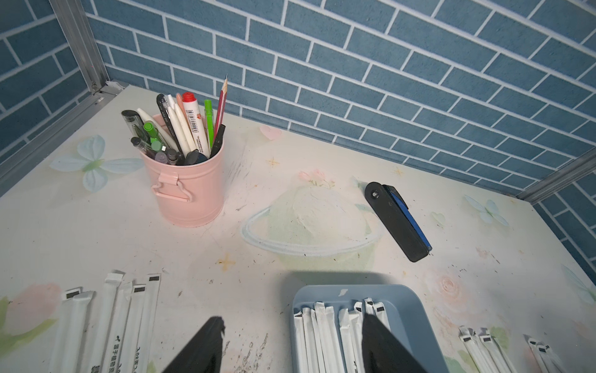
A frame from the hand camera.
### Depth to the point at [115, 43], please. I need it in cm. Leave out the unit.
43.6

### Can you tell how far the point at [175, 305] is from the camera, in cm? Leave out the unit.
24.7

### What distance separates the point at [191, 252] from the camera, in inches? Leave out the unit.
11.3

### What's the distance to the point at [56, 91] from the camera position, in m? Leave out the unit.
0.404

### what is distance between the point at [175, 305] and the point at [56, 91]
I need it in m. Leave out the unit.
0.472

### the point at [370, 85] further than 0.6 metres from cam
No.

